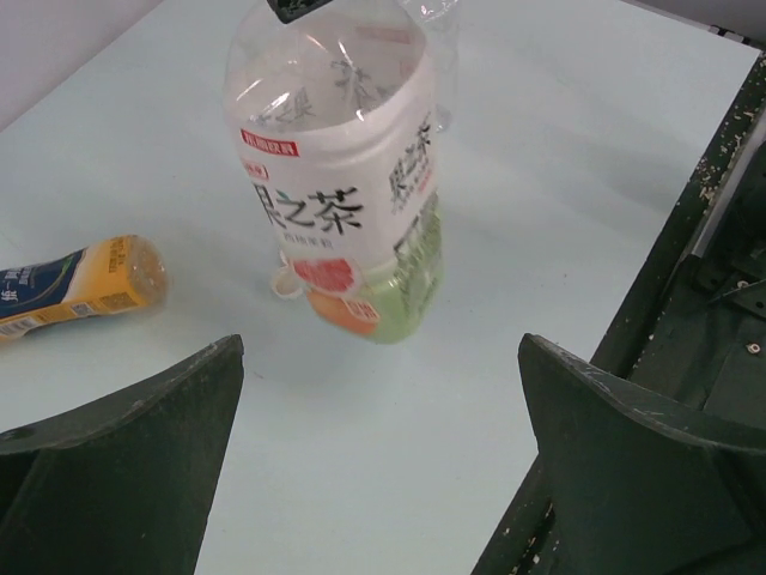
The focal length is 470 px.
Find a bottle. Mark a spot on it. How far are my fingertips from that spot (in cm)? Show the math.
Where the fingertips would meet: at (381, 347), depth ~ 14.9 cm
Bottle: at (330, 86), depth ~ 17.0 cm
Forward = object depth - fingertip depth = 17.0 - 14.9 = 2.1 cm
Right of the fingertips ~ -1.9 cm
Down from the fingertips ~ -9.2 cm
Distance = sqrt(forward**2 + right**2 + down**2) = sqrt(2.1**2 + (-1.9)**2 + (-9.2)**2) = 9.6 cm
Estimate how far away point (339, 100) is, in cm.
16.9
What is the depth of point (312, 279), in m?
0.246
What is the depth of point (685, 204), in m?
0.476
